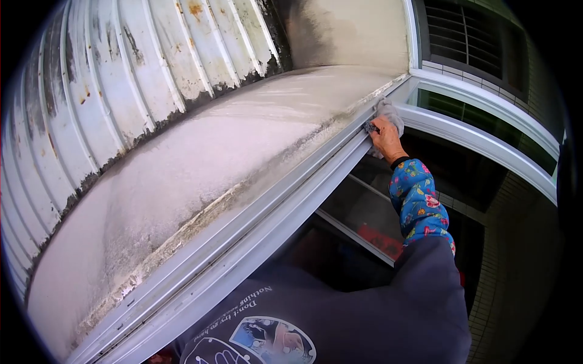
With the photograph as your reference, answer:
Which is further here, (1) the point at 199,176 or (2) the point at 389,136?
(2) the point at 389,136

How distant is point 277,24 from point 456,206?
2406 mm

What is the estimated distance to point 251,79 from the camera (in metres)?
1.252

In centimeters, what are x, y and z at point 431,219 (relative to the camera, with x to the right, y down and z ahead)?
(26.1, 5.8, 25.4)

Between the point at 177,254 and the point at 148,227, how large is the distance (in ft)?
0.253

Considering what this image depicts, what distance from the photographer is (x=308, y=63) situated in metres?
1.258

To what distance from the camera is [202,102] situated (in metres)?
1.074

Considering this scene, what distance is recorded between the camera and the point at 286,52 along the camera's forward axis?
1.307 meters

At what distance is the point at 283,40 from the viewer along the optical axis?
1.242 metres

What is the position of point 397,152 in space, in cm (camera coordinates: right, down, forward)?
(26.1, -8.0, 37.2)

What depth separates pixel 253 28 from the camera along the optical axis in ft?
3.557

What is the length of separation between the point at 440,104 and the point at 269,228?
180.9 centimetres

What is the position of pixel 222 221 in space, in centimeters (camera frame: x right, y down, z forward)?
(-8.8, 4.9, 25.4)

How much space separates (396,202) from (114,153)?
4.520 ft

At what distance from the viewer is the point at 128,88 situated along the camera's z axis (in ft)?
2.328

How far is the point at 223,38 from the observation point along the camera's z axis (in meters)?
0.983

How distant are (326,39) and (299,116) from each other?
107.9 centimetres

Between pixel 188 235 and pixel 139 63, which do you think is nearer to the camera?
pixel 188 235

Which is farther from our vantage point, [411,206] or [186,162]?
[186,162]

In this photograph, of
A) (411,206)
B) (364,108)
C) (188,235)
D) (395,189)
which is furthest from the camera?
(364,108)

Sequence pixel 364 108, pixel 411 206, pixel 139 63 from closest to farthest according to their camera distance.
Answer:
pixel 411 206 → pixel 364 108 → pixel 139 63

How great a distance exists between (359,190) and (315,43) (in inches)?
59.36

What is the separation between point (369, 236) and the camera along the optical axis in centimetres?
185.7
